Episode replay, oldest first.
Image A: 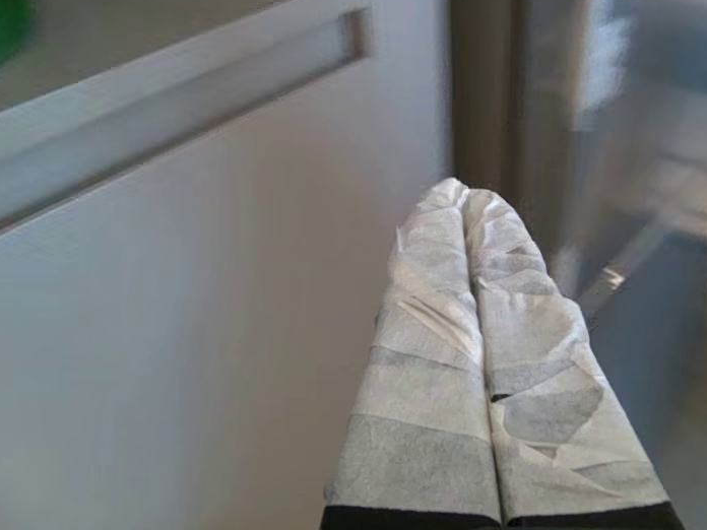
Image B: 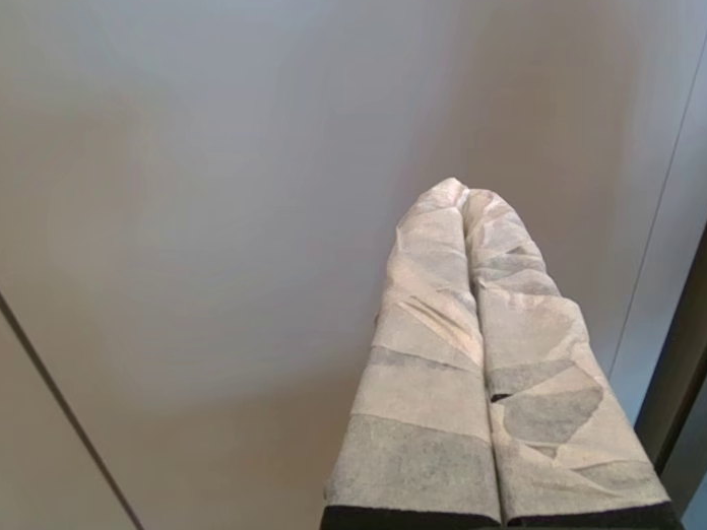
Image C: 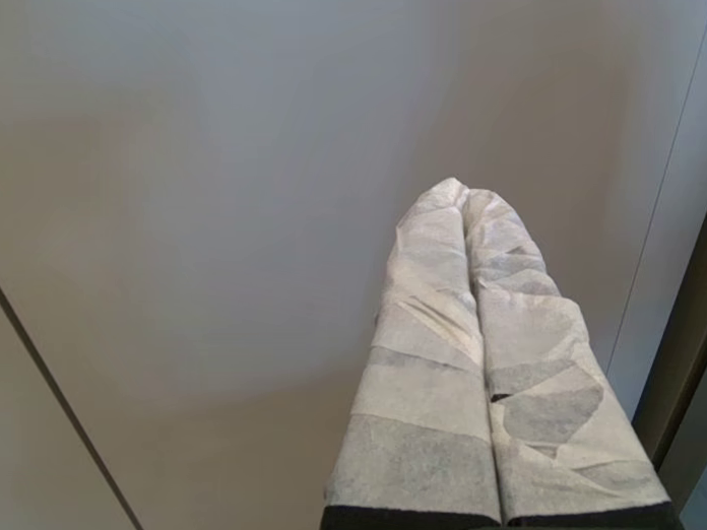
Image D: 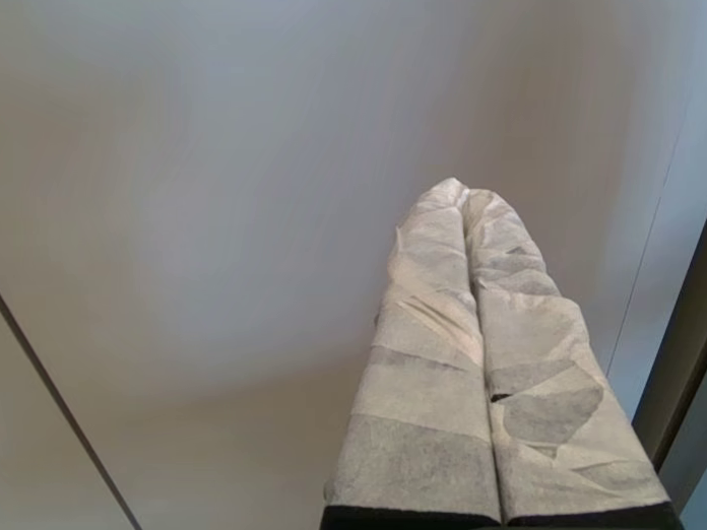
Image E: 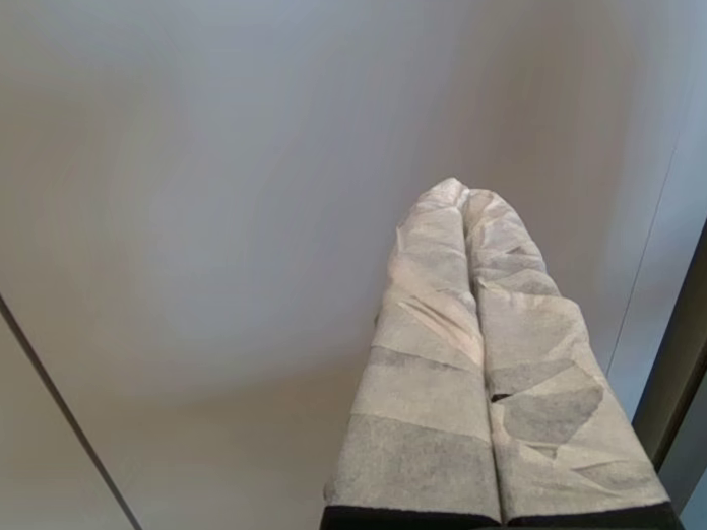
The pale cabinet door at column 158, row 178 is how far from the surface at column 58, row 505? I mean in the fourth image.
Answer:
The vector from the surface at column 58, row 505 to the pale cabinet door at column 158, row 178 has a length of 29.1cm.
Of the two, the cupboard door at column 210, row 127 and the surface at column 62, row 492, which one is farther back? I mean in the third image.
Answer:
Of the two, the cupboard door at column 210, row 127 and the surface at column 62, row 492, the farther is the surface at column 62, row 492.
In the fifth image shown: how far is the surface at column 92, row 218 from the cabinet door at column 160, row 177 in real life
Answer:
The actual distance between the cabinet door at column 160, row 177 and the surface at column 92, row 218 is close to 4.2cm.
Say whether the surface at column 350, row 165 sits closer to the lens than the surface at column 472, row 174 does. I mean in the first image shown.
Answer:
Yes.
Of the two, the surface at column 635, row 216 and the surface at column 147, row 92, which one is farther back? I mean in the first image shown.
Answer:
Checking the surface at column 635, row 216 against the surface at column 147, row 92, the farther from the camera turns out to be the surface at column 635, row 216.
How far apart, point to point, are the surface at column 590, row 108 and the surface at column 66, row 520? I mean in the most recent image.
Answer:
The 3D distance between the surface at column 590, row 108 and the surface at column 66, row 520 comes to 48.8cm.
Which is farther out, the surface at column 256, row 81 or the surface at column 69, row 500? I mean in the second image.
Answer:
Between the surface at column 256, row 81 and the surface at column 69, row 500, the one lying at greater depth is the surface at column 69, row 500.
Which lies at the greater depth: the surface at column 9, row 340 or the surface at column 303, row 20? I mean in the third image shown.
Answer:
Depth comparison of the surface at column 9, row 340 and the surface at column 303, row 20: the farther is the surface at column 9, row 340.
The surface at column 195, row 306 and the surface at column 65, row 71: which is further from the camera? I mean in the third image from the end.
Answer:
Out of the surface at column 195, row 306 and the surface at column 65, row 71, the one further from the camera is the surface at column 195, row 306.
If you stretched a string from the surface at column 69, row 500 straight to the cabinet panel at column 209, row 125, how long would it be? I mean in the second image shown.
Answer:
The Euclidean distance from the surface at column 69, row 500 to the cabinet panel at column 209, row 125 measures 31.7cm.
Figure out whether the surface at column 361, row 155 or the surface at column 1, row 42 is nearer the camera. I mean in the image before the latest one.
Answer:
Of the surface at column 1, row 42 and the surface at column 361, row 155, the camera is closer to the surface at column 1, row 42.
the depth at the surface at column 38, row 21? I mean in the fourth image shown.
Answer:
The camera is separated from the surface at column 38, row 21 by 28.8cm.
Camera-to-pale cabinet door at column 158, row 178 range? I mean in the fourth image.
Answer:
The camera depth at the pale cabinet door at column 158, row 178 is 35.7cm.
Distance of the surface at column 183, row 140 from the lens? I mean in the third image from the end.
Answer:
Seen from the camera, the surface at column 183, row 140 lies at a depth of 35.2cm.
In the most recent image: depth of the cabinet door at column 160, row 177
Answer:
In camera coordinates, the cabinet door at column 160, row 177 has a depth of 35.7cm.
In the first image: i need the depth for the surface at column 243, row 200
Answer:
In camera coordinates, the surface at column 243, row 200 has a depth of 36.9cm.
